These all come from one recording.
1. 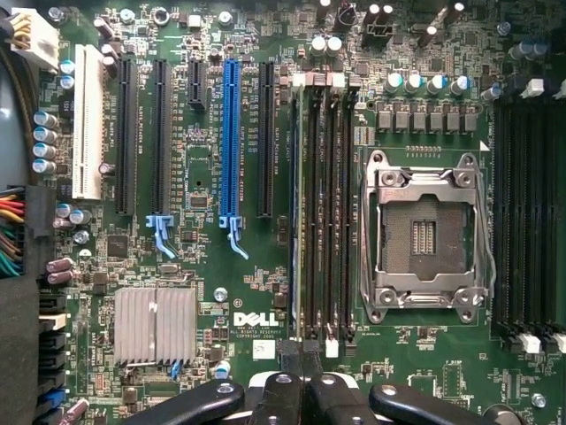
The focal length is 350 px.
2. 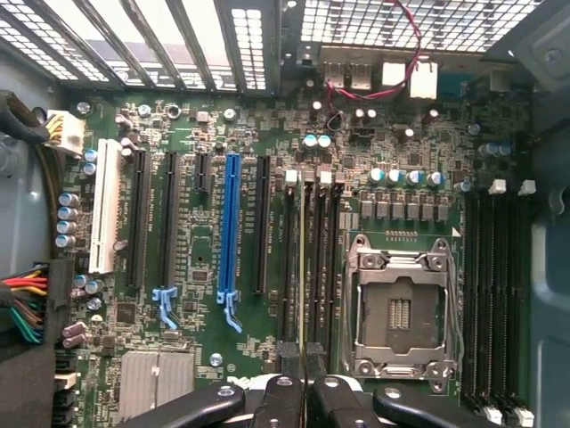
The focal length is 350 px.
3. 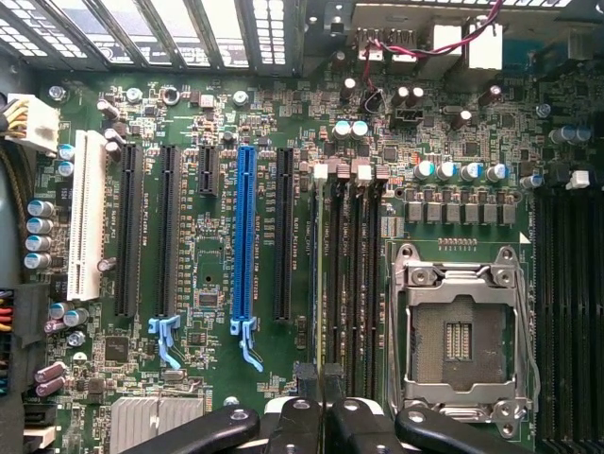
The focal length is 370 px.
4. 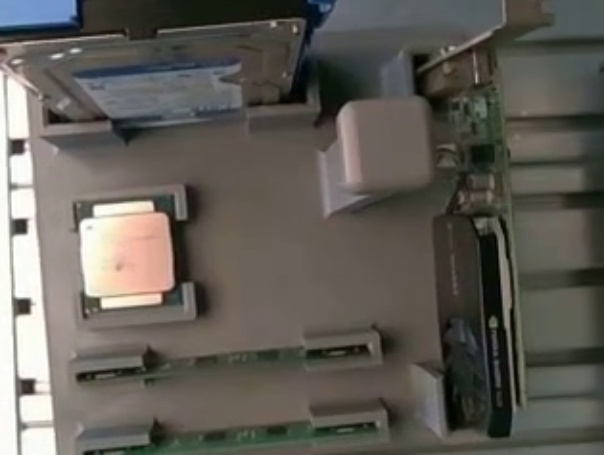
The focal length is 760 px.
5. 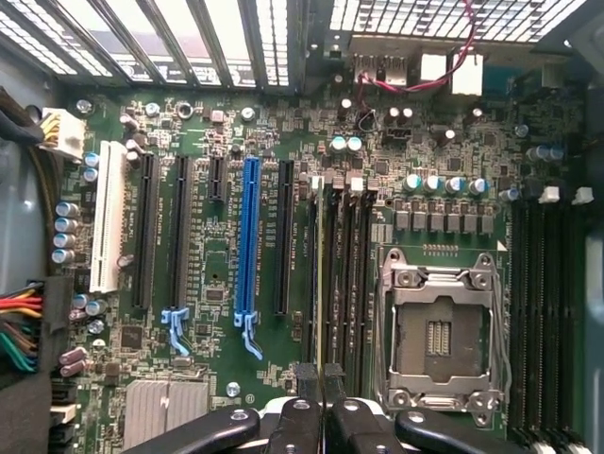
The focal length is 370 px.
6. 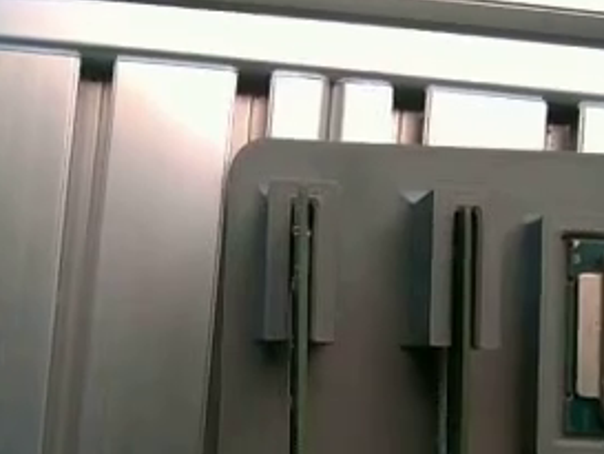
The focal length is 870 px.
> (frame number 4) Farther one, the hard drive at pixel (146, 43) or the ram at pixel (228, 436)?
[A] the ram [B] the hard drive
[A]
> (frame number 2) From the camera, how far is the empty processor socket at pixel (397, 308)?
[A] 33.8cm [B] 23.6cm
[B]
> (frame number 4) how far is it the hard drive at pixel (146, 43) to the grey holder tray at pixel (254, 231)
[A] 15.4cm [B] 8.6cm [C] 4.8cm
[A]
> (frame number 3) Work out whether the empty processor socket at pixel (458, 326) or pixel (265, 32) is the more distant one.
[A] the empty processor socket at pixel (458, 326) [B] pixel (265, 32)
[A]
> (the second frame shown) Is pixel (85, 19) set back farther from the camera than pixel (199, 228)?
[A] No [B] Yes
[A]
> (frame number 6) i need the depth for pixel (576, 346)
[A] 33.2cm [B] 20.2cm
[B]
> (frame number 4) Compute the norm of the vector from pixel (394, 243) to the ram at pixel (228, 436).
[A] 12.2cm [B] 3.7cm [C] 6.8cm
[A]
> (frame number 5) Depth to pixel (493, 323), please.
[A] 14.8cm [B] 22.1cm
[B]
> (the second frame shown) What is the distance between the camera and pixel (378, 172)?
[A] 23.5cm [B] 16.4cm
[A]
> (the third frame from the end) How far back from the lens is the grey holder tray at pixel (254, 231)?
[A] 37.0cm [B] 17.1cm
[A]
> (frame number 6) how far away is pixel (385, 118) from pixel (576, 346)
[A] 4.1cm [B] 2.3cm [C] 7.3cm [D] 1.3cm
[C]
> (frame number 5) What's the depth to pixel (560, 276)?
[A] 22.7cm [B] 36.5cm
[A]
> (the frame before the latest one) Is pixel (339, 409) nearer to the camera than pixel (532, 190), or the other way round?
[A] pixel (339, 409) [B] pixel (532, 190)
[A]
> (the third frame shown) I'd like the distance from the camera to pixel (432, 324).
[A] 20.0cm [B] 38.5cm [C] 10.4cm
[A]
